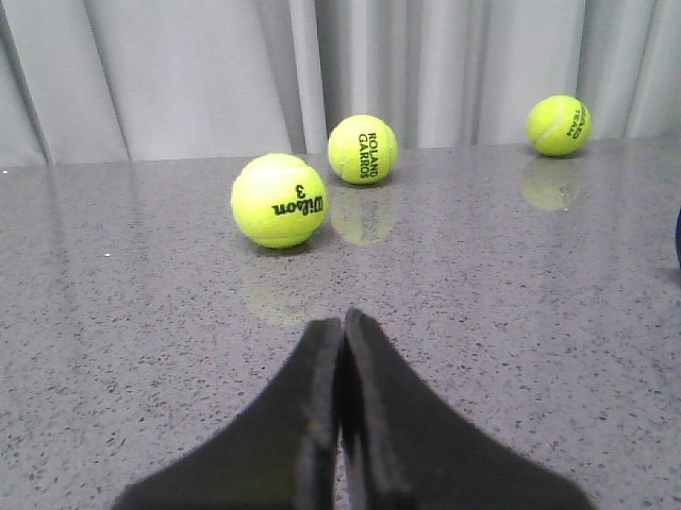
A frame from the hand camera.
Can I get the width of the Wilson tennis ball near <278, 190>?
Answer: Probably around 6.6 cm.
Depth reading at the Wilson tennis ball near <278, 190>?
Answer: Looks like 34.6 cm.
